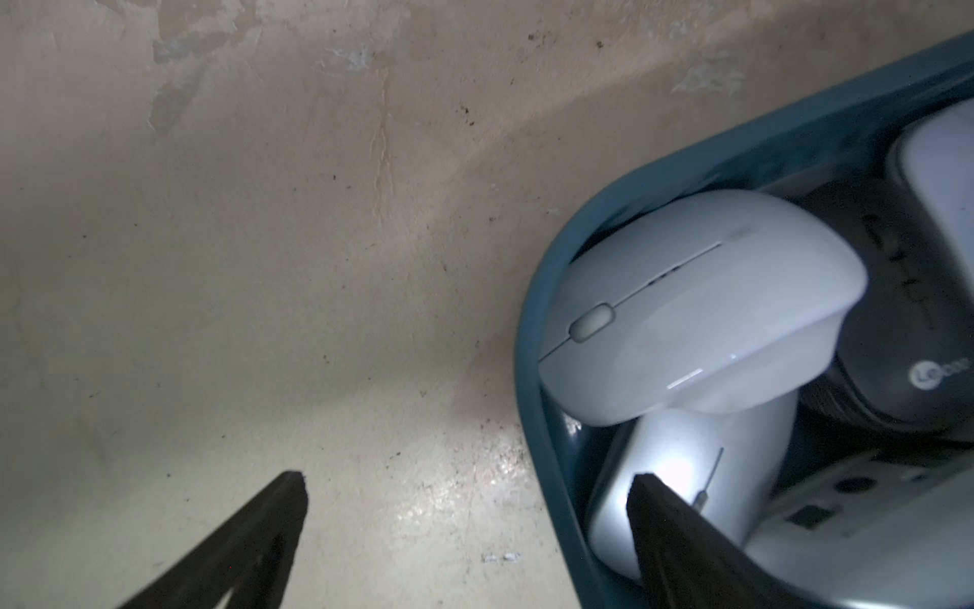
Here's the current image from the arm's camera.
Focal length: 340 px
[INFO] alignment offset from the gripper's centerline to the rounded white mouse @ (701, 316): 6.6 cm right / 3.9 cm up
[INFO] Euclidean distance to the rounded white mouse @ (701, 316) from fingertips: 8.0 cm
